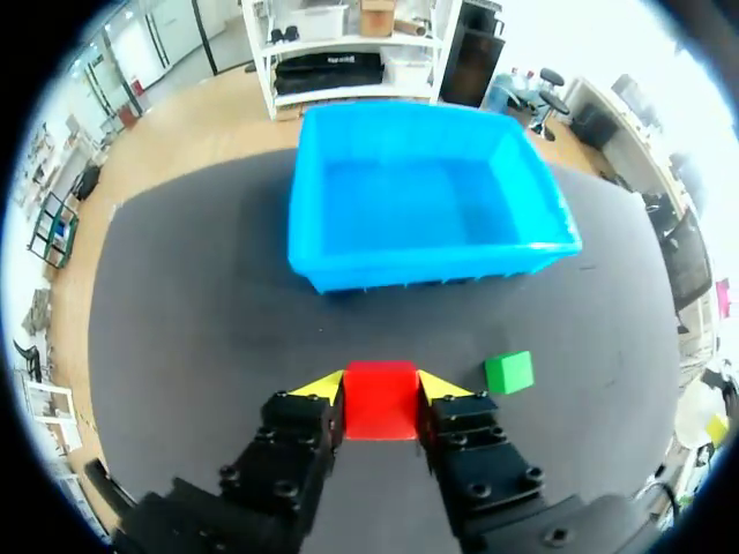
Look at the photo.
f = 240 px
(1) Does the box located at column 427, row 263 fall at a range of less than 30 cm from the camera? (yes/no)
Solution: yes
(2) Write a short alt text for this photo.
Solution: Robot gripper working at a dark grey table in a lab
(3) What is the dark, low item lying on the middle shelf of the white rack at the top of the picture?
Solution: It looks like a long black bag or case.
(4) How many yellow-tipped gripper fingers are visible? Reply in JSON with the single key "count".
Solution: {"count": 2}
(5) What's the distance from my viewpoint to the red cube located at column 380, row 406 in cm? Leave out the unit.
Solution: 9.7
